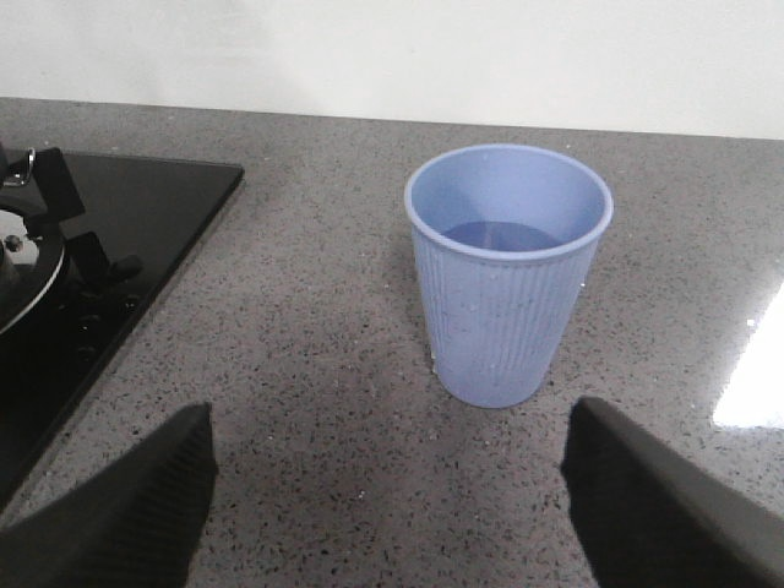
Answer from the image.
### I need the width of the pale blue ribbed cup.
7.1 cm.

